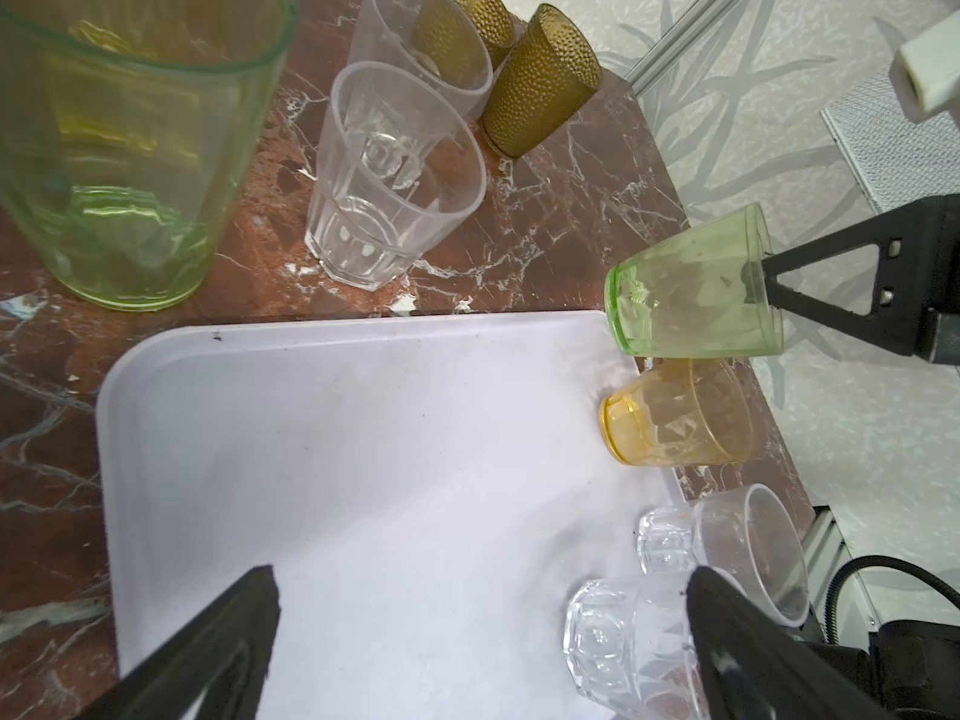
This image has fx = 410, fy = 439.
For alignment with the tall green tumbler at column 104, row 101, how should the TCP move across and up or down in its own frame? left by 8.3 cm; up by 9.5 cm
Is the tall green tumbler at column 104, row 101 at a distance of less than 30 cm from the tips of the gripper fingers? yes
